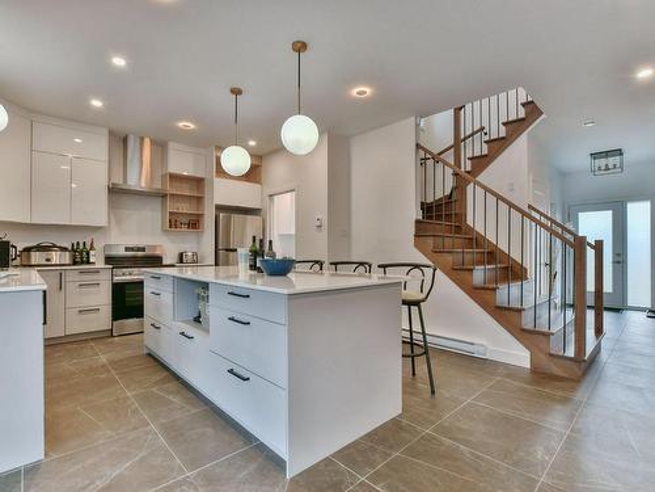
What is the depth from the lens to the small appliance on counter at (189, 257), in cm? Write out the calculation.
Edges: (177, 257), (198, 257)
Actual span parallel to the image plane ≈ 32.7 cm
Span in pixels = 198 - 177 = 21 px
Focal length ≈ 340 px
Distance from the camera = focal length × actual span / span in pixels = 340 × 32.7 / 21 = 529.4 cm
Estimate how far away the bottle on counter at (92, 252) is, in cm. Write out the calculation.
Edges: (92, 237), (92, 263)
Actual span parallel to the image plane ≈ 35.0 cm
Span in pixels = 263 - 237 = 26 px
Distance from the camera = focal length × actual span / span in pixels = 340 × 35.0 / 26 = 457.7 cm
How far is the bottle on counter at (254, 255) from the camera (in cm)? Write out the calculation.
Edges: (254, 235), (254, 270)
Actual span parallel to the image plane ≈ 29.1 cm
Span in pixels = 270 - 235 = 35 px
Distance from the camera = focal length × actual span / span in pixels = 340 × 29.1 / 35 = 282.7 cm
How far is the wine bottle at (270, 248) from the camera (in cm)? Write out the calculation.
Edges: (271, 239), (268, 258)
Actual span parallel to the image plane ≈ 13.6 cm
Span in pixels = √((271 - 268)² + (258 - 239)²) = 19 px
Distance from the camera = focal length × actual span / span in pixels = 340 × 13.6 / 19 = 243.4 cm
